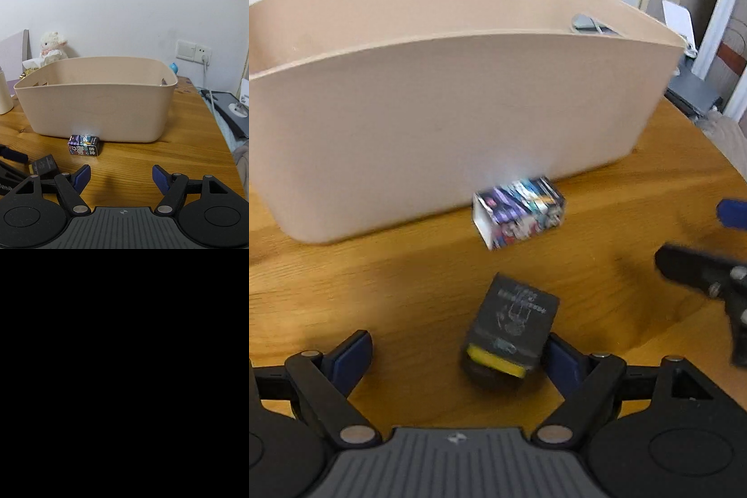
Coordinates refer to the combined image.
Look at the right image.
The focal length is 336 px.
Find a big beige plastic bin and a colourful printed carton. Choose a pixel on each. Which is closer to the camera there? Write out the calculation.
Big beige plastic bin: pixel (411, 111), depth ≈ 12.6 cm
Colourful printed carton: pixel (520, 217), depth ≈ 18.4 cm
Compare the depths: 12.6 < 18.4
Closer: big beige plastic bin
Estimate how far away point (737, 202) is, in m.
0.147
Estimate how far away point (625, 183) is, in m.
0.239
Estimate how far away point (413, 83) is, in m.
0.113
